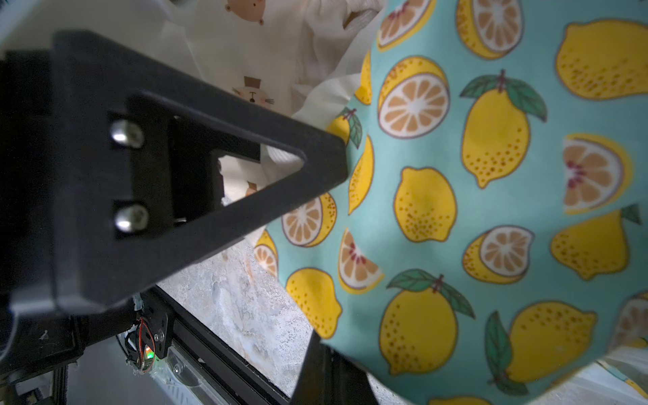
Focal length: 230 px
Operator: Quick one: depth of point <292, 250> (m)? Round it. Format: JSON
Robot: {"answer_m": 0.09}
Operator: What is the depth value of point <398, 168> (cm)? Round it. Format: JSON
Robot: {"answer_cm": 8}
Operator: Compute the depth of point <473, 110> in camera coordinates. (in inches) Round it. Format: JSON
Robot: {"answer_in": 3}
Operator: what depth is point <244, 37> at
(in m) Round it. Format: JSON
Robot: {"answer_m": 0.17}
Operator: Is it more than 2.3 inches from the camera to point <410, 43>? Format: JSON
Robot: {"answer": true}
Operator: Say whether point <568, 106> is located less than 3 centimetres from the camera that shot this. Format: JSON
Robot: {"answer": false}
